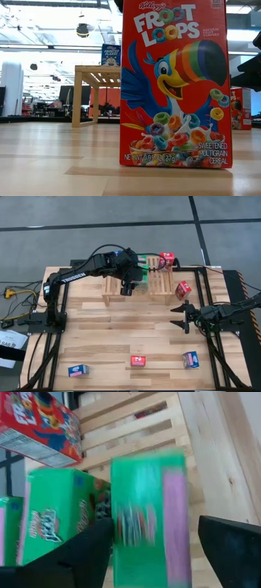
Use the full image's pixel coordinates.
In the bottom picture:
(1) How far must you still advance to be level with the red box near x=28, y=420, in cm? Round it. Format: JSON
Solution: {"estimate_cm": 12}
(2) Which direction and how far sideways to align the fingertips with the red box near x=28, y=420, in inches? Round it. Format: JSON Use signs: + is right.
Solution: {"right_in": -5}
